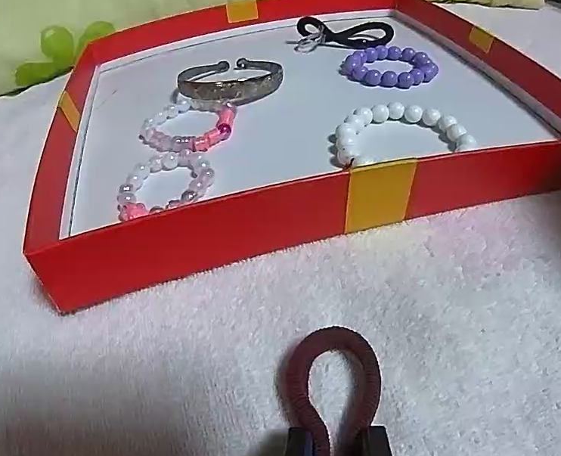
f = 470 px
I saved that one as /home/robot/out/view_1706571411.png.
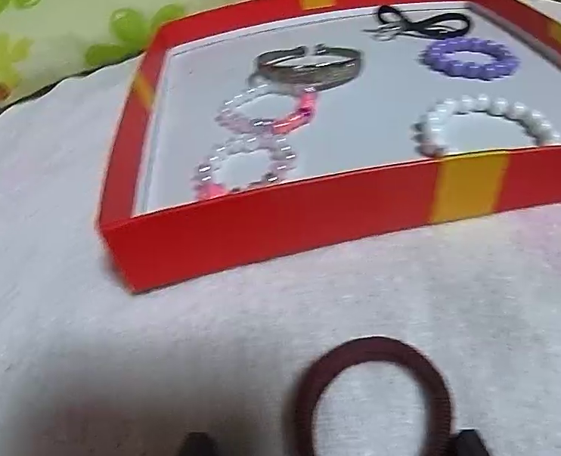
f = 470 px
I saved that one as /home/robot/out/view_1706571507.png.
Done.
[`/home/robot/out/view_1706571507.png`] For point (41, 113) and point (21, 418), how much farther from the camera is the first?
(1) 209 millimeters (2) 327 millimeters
1
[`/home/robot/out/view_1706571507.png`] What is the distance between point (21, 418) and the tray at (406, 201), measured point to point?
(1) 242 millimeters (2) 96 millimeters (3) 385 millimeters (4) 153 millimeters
4
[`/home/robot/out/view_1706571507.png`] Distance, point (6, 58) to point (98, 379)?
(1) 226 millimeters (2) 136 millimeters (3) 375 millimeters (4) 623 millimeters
3
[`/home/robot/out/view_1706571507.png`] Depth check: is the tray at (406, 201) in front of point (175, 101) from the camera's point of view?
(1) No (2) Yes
2
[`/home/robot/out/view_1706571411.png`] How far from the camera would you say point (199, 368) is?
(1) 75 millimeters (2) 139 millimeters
2
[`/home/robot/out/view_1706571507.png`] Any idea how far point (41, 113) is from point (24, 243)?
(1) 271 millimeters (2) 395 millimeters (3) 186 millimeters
3
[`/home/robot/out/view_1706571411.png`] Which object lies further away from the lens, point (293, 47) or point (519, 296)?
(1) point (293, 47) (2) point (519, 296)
1
